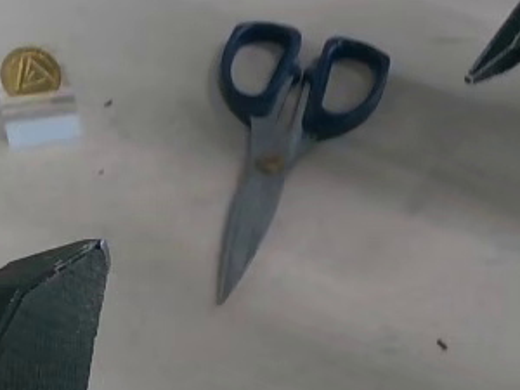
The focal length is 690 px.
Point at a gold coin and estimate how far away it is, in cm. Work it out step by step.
Location: (28, 73)
Edge pixels: (0, 71), (59, 71)
Apparent size = 59 - 0 = 59 px
Real size ≈ 2.3 cm
Depth = focal length * real size / apparent size = 690 * 2.3 / 59 = 26.9 cm
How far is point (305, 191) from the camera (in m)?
0.275
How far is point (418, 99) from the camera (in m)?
0.329
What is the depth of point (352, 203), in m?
0.274
